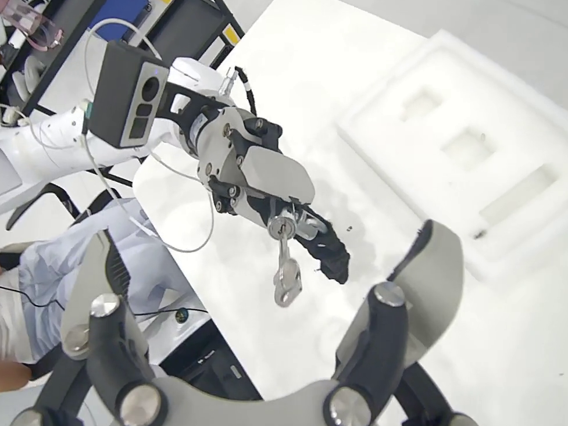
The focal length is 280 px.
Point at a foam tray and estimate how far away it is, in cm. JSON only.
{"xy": [474, 154], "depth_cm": 35.5}
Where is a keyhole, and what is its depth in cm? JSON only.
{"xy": [281, 222], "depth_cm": 18.0}
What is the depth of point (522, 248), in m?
0.305
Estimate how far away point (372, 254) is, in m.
0.415
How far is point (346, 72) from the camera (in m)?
0.480
